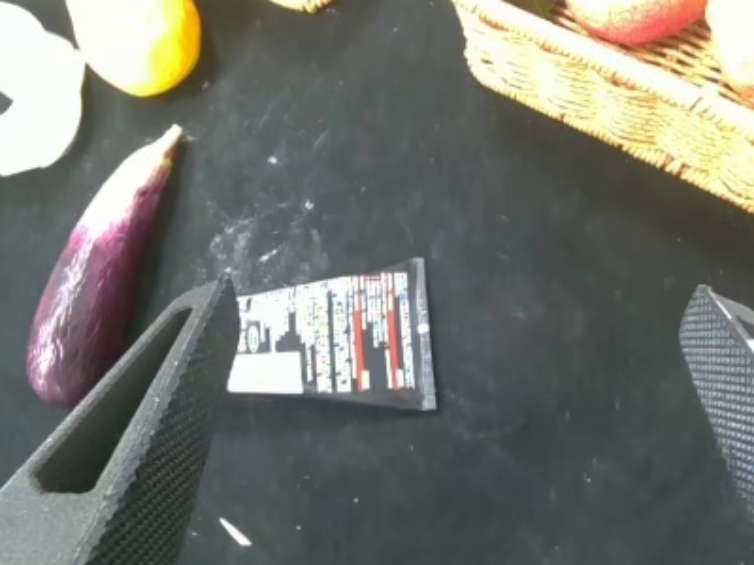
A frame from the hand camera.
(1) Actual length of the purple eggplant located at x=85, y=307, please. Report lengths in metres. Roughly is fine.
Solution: Approximately 0.14 metres
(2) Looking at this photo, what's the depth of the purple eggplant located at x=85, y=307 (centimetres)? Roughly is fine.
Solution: Approximately 33 centimetres
